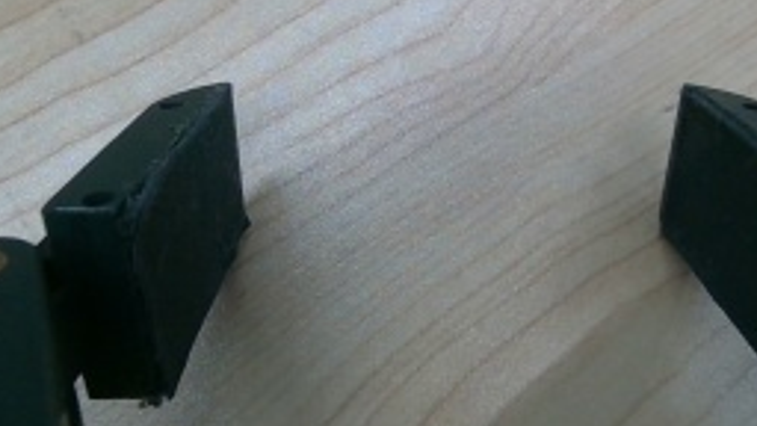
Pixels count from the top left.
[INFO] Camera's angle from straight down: 19 deg
